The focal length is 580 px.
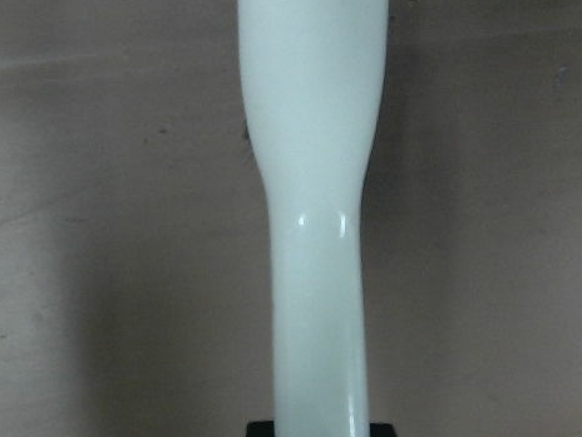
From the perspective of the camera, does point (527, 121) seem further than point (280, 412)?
Yes

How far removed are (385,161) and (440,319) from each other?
0.093 m

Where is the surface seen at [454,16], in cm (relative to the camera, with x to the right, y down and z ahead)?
(8.4, -10.3, 30.6)

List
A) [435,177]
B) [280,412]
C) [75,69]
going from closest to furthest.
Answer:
[280,412]
[75,69]
[435,177]

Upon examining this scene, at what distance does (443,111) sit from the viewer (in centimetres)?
31.0

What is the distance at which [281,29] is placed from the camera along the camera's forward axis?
15.0 centimetres

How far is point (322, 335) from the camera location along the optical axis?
143mm

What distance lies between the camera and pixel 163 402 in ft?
1.001

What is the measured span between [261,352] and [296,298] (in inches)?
6.79

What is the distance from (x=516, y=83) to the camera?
31.4 cm

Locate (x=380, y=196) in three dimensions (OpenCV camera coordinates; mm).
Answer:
(47, -12, 310)

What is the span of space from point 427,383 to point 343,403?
0.199 meters

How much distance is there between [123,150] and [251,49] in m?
0.155

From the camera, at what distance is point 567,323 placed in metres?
0.331

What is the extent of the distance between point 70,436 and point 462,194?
9.65 inches

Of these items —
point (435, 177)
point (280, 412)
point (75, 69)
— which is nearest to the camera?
point (280, 412)

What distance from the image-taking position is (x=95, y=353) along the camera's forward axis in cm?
29.8

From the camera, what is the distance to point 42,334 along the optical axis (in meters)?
0.294

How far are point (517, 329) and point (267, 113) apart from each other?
0.779 ft

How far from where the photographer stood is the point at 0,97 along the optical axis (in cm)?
28.1

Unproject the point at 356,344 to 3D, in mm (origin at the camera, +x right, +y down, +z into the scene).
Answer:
(17, 32, 146)

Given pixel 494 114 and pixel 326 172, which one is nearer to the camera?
pixel 326 172
